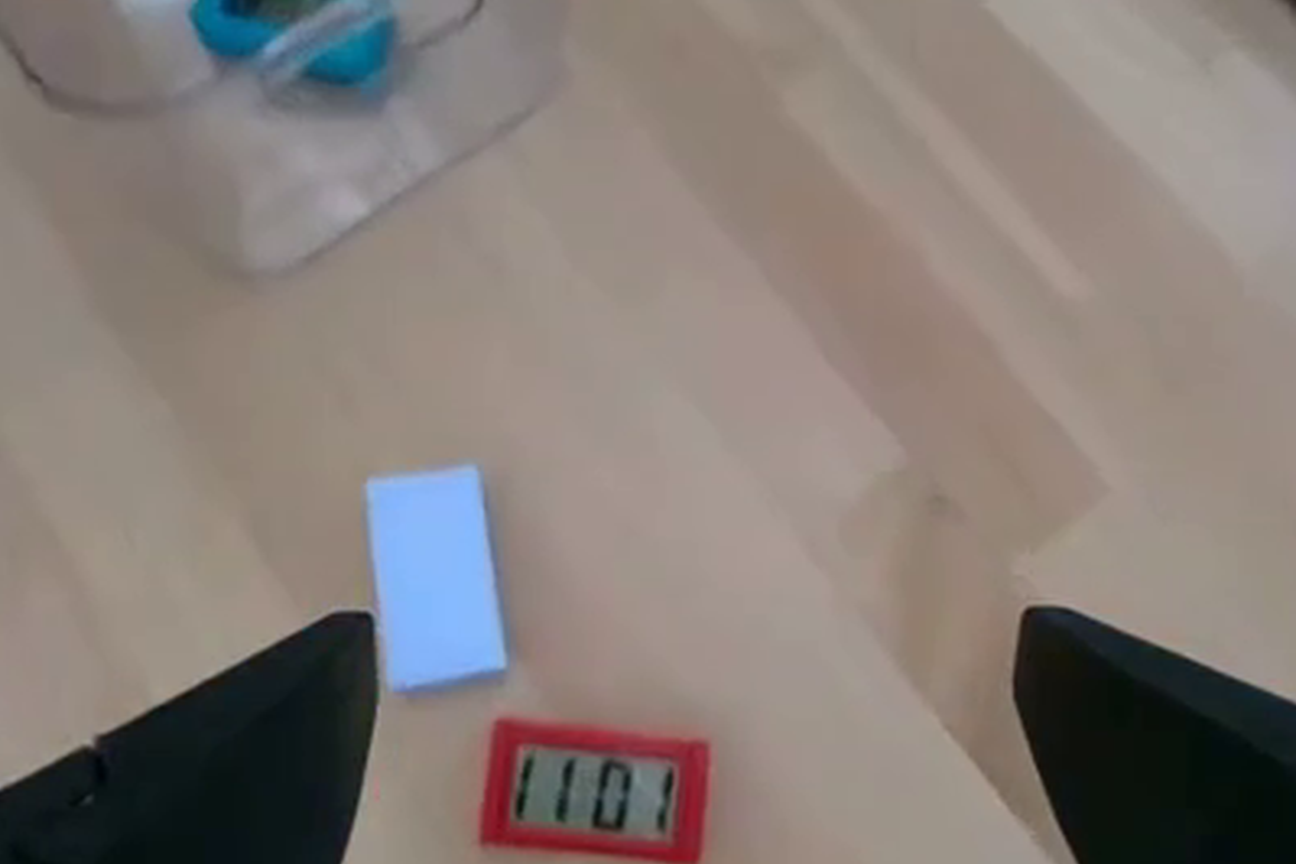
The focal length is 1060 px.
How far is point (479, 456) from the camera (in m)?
0.336
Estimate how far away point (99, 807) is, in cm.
6.6
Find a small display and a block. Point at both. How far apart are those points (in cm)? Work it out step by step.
Small display: pixel (596, 790), depth: about 29.8 cm
Block: pixel (430, 534), depth: about 31.4 cm
Difference across the image: about 8.7 cm
Depth difference = 31.4 - 29.8 = 1.6 cm
Distance = sqrt(difference across the image^2 + depth difference^2) = sqrt(8.7^2 + 1.6^2) = 8.8 cm
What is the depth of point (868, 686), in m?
0.319
